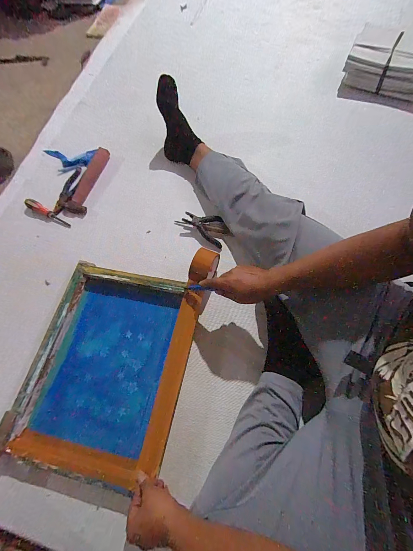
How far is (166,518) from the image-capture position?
422 millimetres

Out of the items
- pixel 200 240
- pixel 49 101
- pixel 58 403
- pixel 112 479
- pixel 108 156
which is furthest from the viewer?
pixel 49 101

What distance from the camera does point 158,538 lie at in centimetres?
40.4

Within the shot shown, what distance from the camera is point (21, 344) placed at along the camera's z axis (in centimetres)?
64.9

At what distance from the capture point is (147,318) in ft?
2.11

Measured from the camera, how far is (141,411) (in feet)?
1.86

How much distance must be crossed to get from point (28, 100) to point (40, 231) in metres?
0.72

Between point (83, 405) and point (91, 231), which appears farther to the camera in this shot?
point (91, 231)

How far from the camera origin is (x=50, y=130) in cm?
99.8

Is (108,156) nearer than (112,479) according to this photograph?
No

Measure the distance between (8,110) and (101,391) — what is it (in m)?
1.20

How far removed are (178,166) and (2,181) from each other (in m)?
0.64

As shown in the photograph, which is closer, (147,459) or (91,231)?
(147,459)

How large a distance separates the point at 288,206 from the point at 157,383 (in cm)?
52.9

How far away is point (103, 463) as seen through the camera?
20.19 inches

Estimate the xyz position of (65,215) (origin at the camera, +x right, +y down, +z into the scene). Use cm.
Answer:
(-43.3, -18.3, 75.7)

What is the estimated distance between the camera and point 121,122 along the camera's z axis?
1.08 m

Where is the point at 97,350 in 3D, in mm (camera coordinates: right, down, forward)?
(-273, 187, 621)

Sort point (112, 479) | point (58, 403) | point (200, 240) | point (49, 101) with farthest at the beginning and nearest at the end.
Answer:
point (49, 101) > point (200, 240) > point (58, 403) > point (112, 479)

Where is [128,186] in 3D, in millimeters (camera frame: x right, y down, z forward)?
(-266, -301, 840)

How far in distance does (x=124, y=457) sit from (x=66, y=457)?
0.12 meters

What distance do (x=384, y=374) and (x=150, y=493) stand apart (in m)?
0.46

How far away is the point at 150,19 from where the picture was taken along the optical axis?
1227 millimetres
